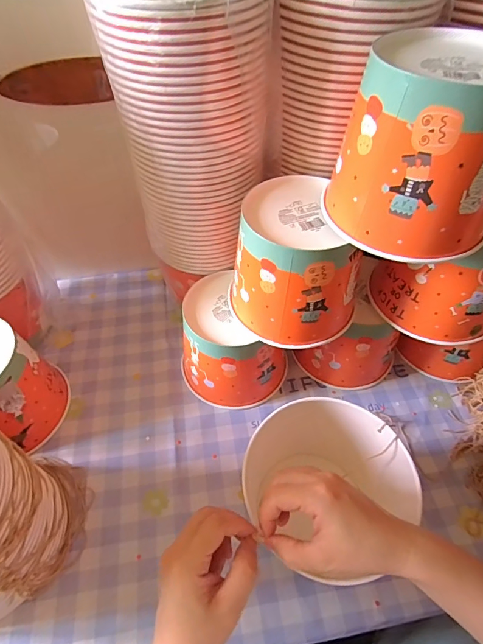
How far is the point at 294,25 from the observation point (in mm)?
347

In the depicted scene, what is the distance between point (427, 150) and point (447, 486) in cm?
41.5

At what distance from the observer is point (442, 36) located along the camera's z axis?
0.33 meters

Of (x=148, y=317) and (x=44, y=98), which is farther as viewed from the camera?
(x=148, y=317)

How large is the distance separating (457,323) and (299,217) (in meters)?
0.22

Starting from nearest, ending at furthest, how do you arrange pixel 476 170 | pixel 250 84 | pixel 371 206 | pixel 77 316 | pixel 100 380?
pixel 476 170, pixel 371 206, pixel 250 84, pixel 100 380, pixel 77 316

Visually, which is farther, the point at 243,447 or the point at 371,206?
the point at 243,447

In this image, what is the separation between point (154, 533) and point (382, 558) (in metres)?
0.28

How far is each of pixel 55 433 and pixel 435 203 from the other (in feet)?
1.75

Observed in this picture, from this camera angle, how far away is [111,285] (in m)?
0.71

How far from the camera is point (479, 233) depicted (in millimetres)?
336

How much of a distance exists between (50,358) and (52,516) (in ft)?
0.85

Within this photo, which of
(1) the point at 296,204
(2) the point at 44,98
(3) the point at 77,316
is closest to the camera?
(1) the point at 296,204

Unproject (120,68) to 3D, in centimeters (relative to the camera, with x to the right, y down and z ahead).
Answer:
(-11.2, -23.4, 34.4)

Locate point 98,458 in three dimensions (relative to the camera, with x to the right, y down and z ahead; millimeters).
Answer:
(-192, 182, 499)

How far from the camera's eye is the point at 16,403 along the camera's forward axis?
45.5 cm

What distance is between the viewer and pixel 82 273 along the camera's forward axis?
27.87 inches

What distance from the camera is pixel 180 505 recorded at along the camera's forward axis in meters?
0.46

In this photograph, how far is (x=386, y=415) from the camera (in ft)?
1.74

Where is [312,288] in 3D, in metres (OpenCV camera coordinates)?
(0.072, -0.034, 0.379)

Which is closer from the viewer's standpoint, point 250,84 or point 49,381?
point 250,84

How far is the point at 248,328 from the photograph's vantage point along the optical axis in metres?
0.46

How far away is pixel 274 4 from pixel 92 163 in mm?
407
